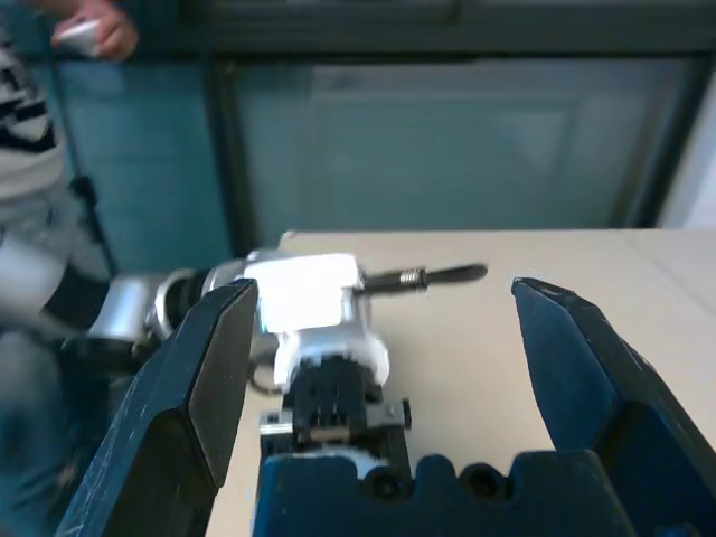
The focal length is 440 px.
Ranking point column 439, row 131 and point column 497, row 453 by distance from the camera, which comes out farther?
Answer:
Point column 439, row 131.
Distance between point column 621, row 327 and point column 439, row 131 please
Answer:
81.9 cm.
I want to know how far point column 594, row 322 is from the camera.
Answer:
9.5 cm.
